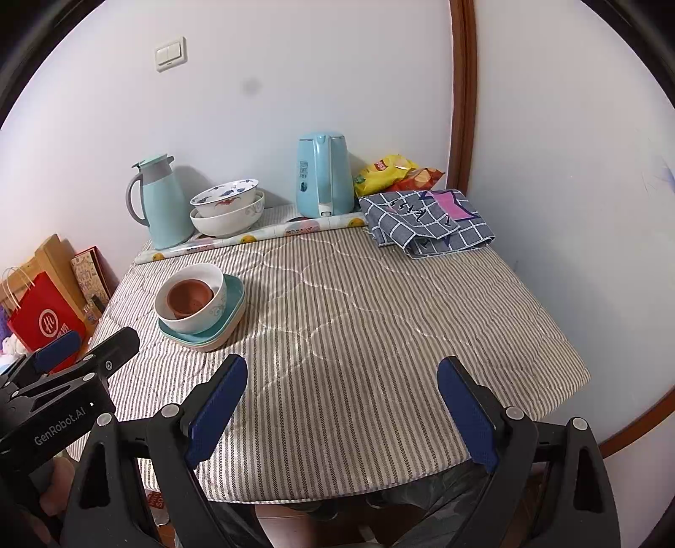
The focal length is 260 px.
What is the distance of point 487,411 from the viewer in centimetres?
7.2

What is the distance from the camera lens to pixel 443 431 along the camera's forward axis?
0.250 metres

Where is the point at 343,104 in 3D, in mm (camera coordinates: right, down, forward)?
(2, -484, 565)

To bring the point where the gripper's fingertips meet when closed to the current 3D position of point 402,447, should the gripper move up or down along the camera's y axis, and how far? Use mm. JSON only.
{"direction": "down", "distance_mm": 139}

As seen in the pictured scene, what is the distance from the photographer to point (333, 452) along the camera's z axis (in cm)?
24.0

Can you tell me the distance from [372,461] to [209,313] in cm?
27.4

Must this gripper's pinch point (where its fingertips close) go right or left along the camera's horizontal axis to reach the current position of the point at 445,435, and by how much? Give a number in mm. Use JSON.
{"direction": "right", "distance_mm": 116}

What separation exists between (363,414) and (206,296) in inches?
10.82

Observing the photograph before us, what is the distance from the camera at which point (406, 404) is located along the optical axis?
28.1 cm

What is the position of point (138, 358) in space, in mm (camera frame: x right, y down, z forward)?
(-340, 119, 321)

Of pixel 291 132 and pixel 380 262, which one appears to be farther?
pixel 291 132

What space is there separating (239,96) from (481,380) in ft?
2.572

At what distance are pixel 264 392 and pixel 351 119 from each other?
66.8 centimetres

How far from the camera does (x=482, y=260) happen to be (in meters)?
0.490

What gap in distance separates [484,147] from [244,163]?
67.7 centimetres

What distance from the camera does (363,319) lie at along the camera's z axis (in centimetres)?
38.1

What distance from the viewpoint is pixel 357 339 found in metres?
0.355

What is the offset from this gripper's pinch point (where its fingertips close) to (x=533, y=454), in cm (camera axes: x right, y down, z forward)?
(5.7, 1.4, -7.9)

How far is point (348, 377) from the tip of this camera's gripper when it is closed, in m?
0.198

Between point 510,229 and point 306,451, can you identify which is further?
point 510,229

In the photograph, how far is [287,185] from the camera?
68.3cm

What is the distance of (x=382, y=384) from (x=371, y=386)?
15mm

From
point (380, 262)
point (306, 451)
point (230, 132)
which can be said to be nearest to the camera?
point (306, 451)

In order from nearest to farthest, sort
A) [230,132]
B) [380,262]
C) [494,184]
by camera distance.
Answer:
[380,262], [230,132], [494,184]

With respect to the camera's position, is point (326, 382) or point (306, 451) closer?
point (306, 451)

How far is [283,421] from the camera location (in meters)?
0.268

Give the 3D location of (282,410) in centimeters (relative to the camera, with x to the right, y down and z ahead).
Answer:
(-7.1, 14.6, 27.9)
